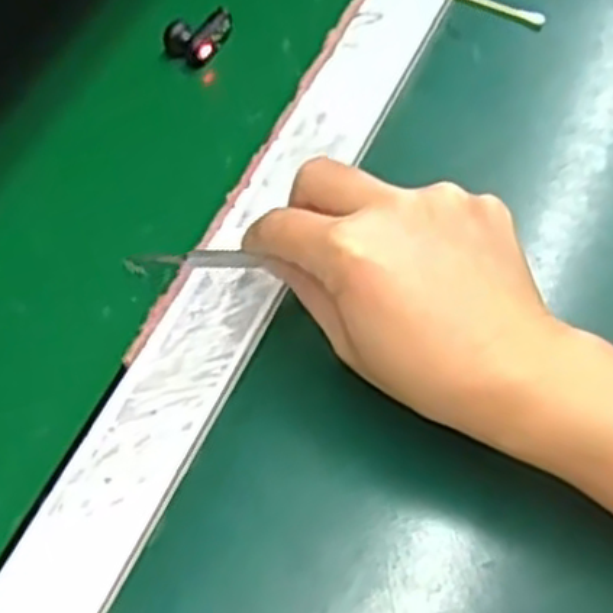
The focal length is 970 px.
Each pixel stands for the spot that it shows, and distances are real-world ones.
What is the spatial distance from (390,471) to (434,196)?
0.345 ft

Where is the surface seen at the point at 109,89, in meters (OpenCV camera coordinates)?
(-0.093, -0.101, 0.500)

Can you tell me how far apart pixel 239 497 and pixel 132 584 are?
51mm

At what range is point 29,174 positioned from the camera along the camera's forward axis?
468 mm

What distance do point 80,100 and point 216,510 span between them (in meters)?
0.224

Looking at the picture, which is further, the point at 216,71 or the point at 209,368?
the point at 216,71

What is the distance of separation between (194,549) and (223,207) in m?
0.167

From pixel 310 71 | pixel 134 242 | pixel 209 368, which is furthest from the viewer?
pixel 310 71

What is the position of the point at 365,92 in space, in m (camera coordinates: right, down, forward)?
(0.030, -0.103, 0.496)

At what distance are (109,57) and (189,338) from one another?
0.167m

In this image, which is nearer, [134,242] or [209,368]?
[209,368]

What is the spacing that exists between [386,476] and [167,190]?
17.8 centimetres

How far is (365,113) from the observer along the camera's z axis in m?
0.487

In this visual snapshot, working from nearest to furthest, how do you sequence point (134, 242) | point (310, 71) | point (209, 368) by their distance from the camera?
1. point (209, 368)
2. point (134, 242)
3. point (310, 71)

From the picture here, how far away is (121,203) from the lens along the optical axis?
0.463 m

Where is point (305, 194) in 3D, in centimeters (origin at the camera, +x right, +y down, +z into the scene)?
(0.0, -4.1, 37.9)

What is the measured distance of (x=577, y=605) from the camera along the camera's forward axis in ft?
1.109

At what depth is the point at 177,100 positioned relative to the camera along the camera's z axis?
501 millimetres

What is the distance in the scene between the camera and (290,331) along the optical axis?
413 mm

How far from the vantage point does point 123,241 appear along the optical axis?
45.0cm

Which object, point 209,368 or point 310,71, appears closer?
point 209,368

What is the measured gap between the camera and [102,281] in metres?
0.435

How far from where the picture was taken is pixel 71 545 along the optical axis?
0.361 meters
